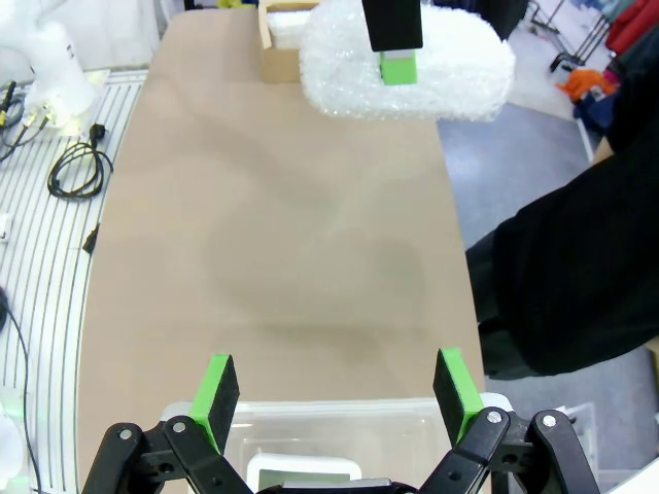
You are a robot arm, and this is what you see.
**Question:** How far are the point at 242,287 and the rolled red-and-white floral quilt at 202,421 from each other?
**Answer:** not in frame

